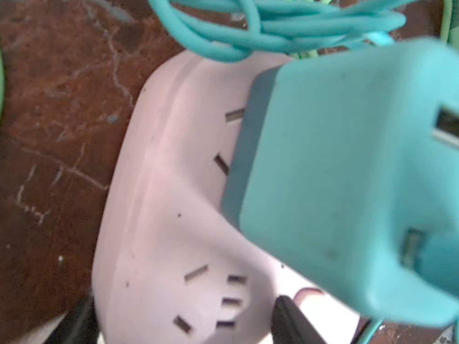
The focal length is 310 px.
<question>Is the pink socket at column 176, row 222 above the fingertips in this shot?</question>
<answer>yes</answer>
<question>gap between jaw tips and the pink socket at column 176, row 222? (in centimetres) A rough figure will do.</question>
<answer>3</answer>
